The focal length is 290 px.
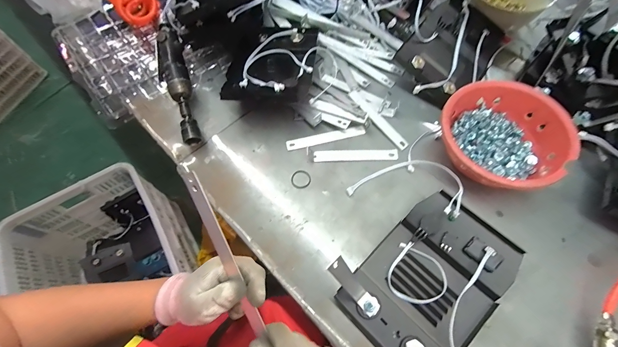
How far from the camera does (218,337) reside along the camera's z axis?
41.9cm

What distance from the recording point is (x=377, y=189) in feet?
1.48

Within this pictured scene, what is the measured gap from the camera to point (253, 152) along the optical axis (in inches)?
19.73

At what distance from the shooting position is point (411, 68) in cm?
50.1

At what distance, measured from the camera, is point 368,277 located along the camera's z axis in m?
0.38

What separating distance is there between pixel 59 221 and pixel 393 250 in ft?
4.12

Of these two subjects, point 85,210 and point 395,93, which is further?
point 85,210

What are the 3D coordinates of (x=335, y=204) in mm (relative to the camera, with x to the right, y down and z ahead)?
(42, 48, 446)

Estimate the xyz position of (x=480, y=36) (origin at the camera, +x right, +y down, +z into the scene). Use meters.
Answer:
(0.325, -0.259, 0.537)

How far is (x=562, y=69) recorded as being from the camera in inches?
18.54

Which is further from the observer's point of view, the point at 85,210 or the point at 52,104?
the point at 52,104

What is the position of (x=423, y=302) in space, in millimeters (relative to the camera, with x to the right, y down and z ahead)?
(146, 165, 362)

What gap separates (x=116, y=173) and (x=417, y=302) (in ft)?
3.54

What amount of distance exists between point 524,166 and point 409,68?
0.791 feet

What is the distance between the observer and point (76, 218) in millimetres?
1101

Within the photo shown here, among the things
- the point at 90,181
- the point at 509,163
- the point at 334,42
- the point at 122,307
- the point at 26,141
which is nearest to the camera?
the point at 122,307

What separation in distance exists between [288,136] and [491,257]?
35.2cm

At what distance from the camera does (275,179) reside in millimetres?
474

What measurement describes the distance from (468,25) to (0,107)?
2.49 m

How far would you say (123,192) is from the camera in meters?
1.13

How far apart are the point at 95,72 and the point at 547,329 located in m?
0.86

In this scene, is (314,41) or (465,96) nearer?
(465,96)

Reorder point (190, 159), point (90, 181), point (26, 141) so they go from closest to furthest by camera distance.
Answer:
point (190, 159)
point (90, 181)
point (26, 141)
